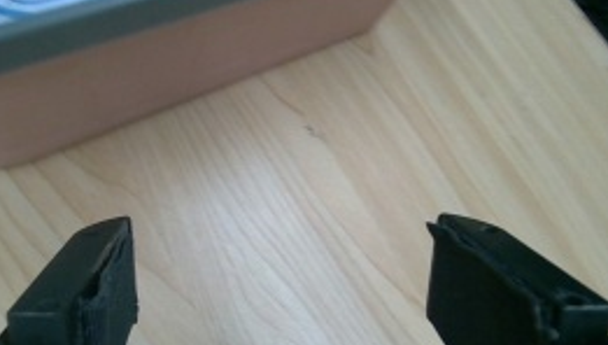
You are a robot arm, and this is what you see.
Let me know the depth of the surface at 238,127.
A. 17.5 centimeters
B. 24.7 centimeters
B. 24.7 centimeters
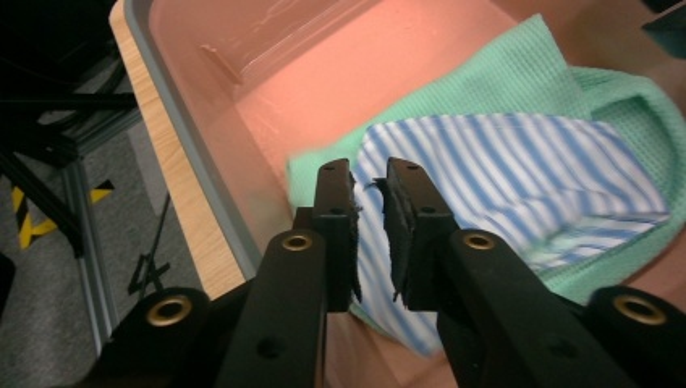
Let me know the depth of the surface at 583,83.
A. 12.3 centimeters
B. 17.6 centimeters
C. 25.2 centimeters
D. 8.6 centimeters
B. 17.6 centimeters
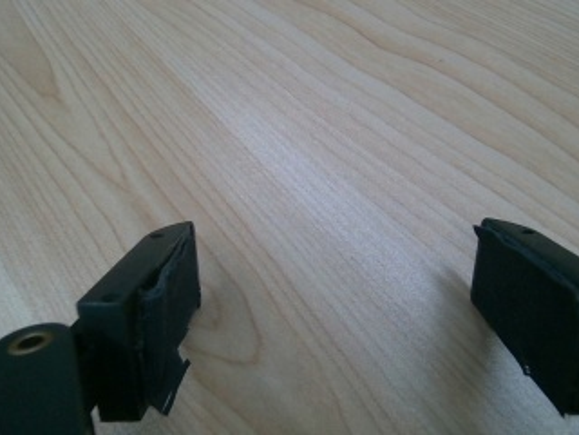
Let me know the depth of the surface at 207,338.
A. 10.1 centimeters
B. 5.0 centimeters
A. 10.1 centimeters
